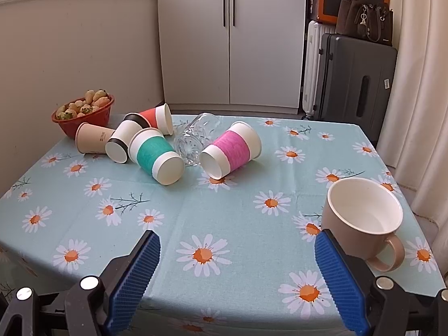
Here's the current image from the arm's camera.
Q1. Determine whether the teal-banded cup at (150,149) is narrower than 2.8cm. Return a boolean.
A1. False

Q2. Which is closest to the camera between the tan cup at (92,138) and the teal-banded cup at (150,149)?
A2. teal-banded cup

